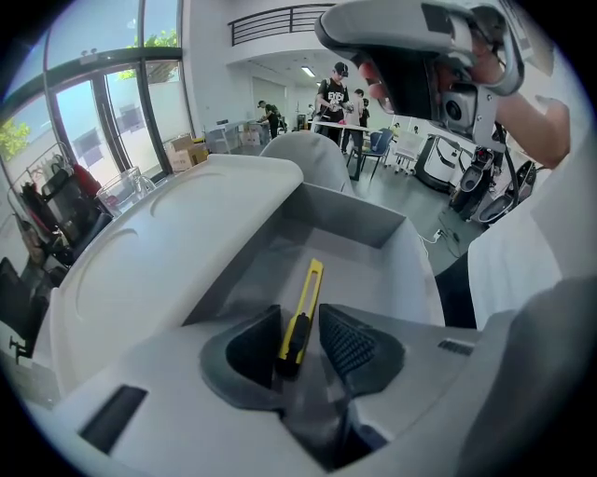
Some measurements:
Looking at this photo, what's the depth of the surface at (397, 174)? 235 cm
Please compare the surface at (201, 156) and the surface at (253, 141) and say which is nearer to the camera. the surface at (201, 156)
What's the length of the vector from the surface at (201, 156) to the surface at (387, 189)? 318 cm
Where along the depth axis is the surface at (379, 183), counting from the camera? 191 cm
Estimate depth: the surface at (344, 187). 40 cm
